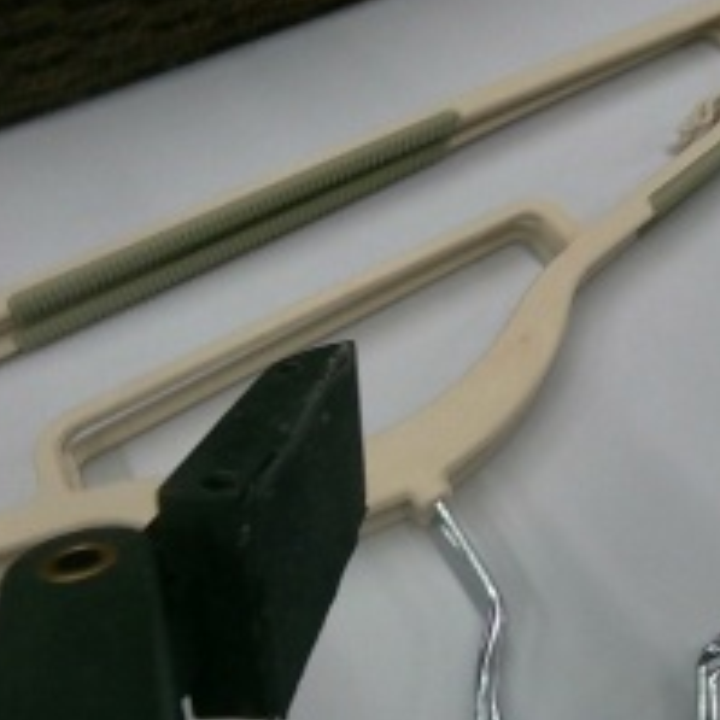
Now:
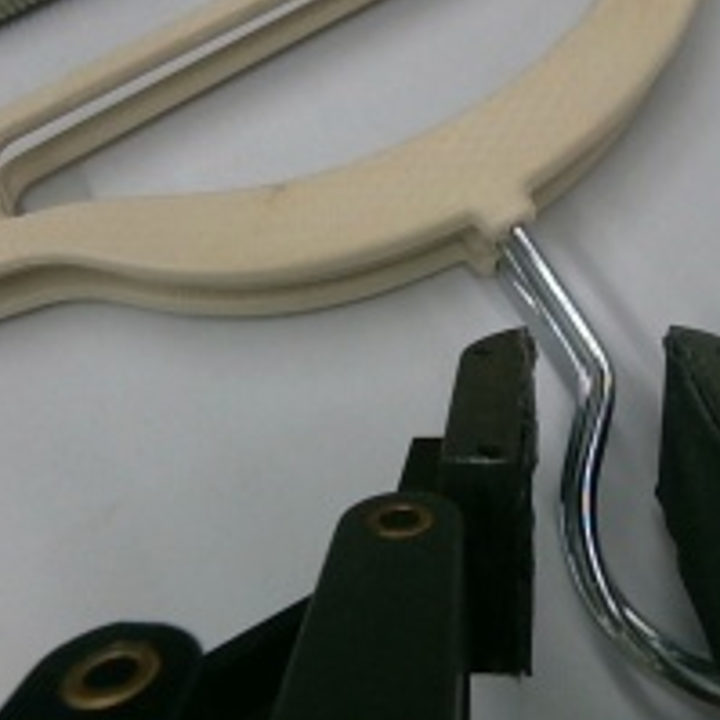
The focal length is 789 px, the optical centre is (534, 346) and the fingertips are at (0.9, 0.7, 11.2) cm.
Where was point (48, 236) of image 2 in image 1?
[104, 506]
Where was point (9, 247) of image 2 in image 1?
[75, 514]
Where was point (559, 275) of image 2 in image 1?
[469, 530]
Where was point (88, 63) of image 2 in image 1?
[136, 372]
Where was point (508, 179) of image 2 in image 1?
[432, 469]
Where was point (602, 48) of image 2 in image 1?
[496, 376]
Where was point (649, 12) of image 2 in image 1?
[527, 353]
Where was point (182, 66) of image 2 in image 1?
[202, 375]
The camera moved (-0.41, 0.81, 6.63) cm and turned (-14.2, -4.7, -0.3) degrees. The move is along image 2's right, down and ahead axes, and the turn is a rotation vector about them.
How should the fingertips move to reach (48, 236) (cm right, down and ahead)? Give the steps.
Same point in image 1: (104, 506)
Lens distortion: small
Without the rotation = (104, 506) rotated by (14.2, 4.7, 0.3) degrees = (191, 304)
Shift in x = 191 - 48 = 143 px
Pixels from centre = 191 - 534 = -343 px
Depth = (focal length * move right - pixels from centre * move ahead) / shift = (789 * (-0.41) - (-343) * 6.63) / 143 = (-323.49 - (-2274.09)) / 143 = 1950.6 / 143 = 13.6 cm
Right of the camera = (x - centre x) * depth / focal length = (48 - 534) * 13.6 / 789 = -8.4 cm
Down from the camera = (y - centre y) * depth / focal length = (236 - 346) * 13.6 / 789 = -1.9 cm
Offset = (right, down, depth) - fingertips = (-8.4, -1.9, 13.6) - (0.9, 0.7, 11.2) = (-9.3, -2.6, 2.4) cm
Would the fingertips close on that exact spot? no
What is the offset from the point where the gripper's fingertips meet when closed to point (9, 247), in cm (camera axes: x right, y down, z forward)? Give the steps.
Same point in image 1: (75, 514)
Lens distortion: small
Without the rotation = (75, 514) rotated by (14.2, 4.7, 0.3) degrees = (166, 311)
Shift in x = 166 - 9 = 157 px
Pixels from centre = 166 - 534 = -368 px
Depth = (focal length * move right - pixels from centre * move ahead) / shift = (789 * (-0.41) - (-368) * 6.63) / 157 = (-323.49 - (-2439.84)) / 157 = 2116.35 / 157 = 13.5 cm
Right of the camera = (x - centre x) * depth / focal length = (9 - 534) * 13.5 / 789 = -9.0 cm
Down from the camera = (y - centre y) * depth / focal length = (247 - 346) * 13.5 / 789 = -1.7 cm
Offset = (right, down, depth) - fingertips = (-9.0, -1.7, 13.5) - (0.9, 0.7, 11.2) = (-9.9, -2.4, 2.3) cm
Would the fingertips close on that exact spot? no
